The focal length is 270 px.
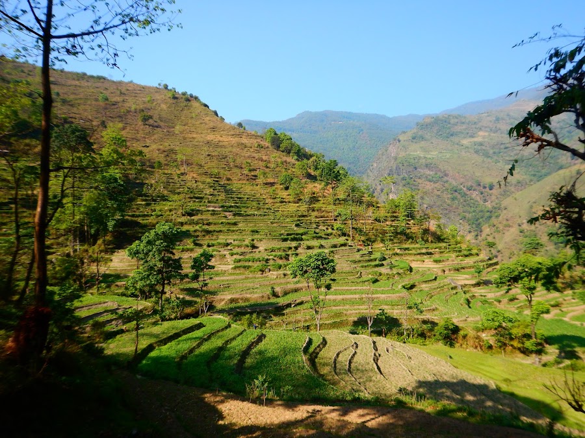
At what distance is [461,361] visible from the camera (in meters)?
23.3

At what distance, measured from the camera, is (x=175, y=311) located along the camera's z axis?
26.9m

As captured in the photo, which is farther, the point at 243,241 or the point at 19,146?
the point at 243,241

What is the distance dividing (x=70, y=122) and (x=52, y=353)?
268 inches

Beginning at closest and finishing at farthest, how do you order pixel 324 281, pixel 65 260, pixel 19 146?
pixel 19 146
pixel 65 260
pixel 324 281

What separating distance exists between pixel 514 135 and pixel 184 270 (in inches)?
1482

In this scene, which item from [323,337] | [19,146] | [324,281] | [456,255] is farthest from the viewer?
[456,255]

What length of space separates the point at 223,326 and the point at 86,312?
10045mm

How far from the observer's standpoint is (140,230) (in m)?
43.2

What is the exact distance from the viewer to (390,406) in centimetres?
1420

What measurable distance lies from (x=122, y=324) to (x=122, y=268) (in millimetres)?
17721

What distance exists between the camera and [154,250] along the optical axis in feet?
83.5

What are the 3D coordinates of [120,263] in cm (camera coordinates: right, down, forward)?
(-2280, 595, 3606)

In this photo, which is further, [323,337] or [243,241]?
[243,241]

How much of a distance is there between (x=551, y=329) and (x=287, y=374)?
33.3 meters

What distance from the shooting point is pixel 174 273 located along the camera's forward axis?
27.6 m

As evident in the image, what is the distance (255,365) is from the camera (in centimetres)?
1759

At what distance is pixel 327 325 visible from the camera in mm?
31016

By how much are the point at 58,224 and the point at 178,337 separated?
1076 cm

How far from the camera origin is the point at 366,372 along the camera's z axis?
62.2ft

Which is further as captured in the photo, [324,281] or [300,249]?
[300,249]

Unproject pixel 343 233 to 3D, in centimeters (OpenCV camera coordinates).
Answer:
(1131, 331, 6028)

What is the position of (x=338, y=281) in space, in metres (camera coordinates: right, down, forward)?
(6.76, 9.17, 39.53)
